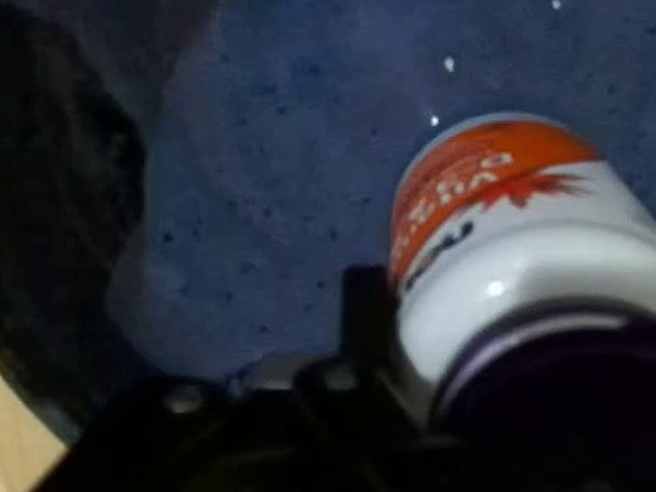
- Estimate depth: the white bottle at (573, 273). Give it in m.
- Somewhere near 0.130 m.
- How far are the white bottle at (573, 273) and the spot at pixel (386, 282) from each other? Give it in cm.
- It's about 3.6 cm.
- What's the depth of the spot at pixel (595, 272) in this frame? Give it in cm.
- Its depth is about 13.0 cm.
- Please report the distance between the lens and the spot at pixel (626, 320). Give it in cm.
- Looks like 12.2 cm.
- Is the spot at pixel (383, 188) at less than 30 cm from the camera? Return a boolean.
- True
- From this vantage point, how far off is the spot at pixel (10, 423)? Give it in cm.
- The depth is 25.8 cm.
